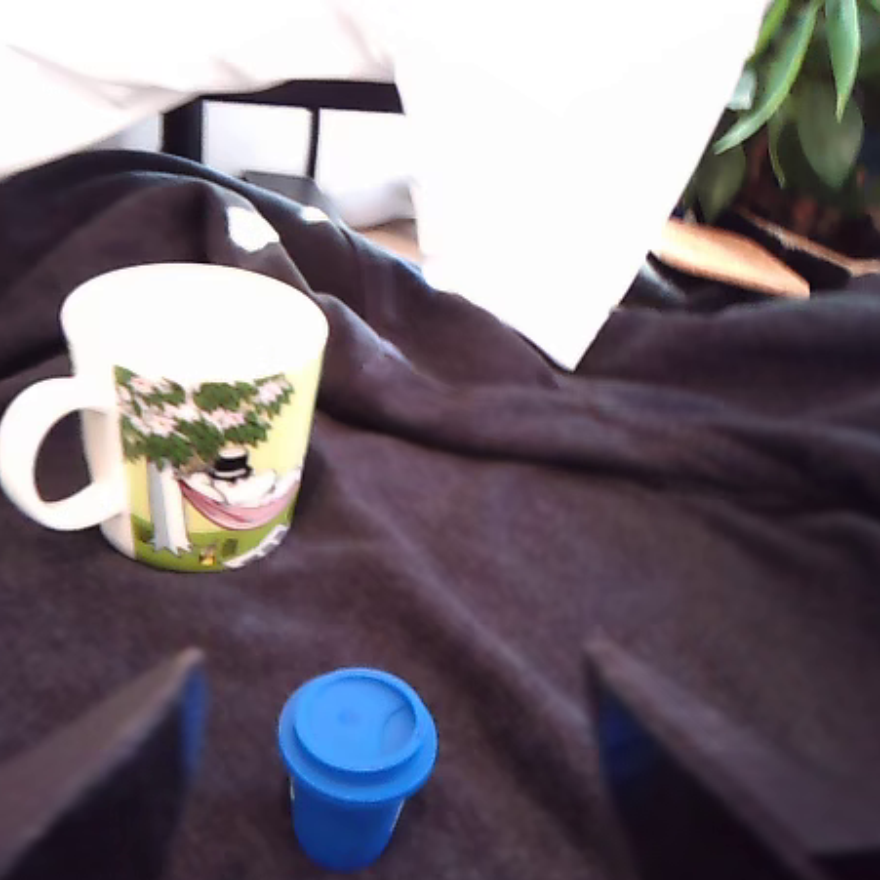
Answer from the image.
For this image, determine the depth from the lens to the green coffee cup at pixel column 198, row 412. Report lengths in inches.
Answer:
I'd say 10.1 inches.
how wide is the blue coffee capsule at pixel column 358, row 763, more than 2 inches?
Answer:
Nope.
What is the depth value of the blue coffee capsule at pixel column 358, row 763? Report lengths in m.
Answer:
About 0.189 metres.
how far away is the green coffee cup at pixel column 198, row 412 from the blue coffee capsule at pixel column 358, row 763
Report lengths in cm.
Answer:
Around 11.4 centimetres.
